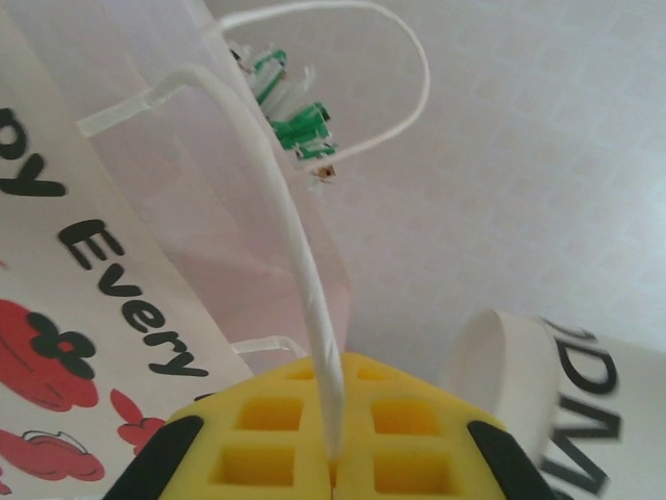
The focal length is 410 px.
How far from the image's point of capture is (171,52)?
0.618ft

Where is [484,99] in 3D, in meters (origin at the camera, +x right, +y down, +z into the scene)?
(0.193, -0.188, 0.512)

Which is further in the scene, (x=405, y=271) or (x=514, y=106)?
(x=405, y=271)

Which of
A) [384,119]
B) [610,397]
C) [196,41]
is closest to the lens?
[610,397]

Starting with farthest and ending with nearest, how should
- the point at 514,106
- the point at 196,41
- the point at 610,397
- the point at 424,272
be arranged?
the point at 424,272 → the point at 514,106 → the point at 196,41 → the point at 610,397

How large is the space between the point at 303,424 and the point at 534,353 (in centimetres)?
9.0

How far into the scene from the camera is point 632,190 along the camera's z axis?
1.617 ft

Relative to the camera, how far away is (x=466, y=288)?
60.0cm

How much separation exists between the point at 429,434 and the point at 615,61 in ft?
1.81

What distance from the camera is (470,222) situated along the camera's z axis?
0.57 metres

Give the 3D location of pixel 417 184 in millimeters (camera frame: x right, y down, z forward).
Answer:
(121, -89, 573)

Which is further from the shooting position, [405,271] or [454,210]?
[405,271]

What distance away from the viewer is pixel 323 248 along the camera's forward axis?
23.4 cm

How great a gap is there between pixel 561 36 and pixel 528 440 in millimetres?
505

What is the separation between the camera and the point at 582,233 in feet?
1.73

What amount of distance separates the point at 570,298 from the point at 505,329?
0.51m

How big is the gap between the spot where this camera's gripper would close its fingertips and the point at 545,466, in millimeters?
70

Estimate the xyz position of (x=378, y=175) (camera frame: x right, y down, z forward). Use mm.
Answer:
(67, -104, 586)

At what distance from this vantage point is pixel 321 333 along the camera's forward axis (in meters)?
0.07

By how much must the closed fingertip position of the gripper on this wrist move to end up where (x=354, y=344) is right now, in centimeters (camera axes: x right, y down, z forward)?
(3.8, 13.4, 60.1)

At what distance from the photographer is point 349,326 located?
27.04 inches

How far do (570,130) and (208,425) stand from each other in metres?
0.56

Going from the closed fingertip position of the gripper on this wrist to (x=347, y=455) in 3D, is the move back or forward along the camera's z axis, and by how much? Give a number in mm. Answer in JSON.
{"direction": "back", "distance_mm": 40}

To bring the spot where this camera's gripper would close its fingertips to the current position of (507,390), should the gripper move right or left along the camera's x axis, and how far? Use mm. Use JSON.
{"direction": "right", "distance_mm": 50}

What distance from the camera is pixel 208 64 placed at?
189mm

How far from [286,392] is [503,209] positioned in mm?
539

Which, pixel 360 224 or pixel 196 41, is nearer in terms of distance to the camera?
pixel 196 41
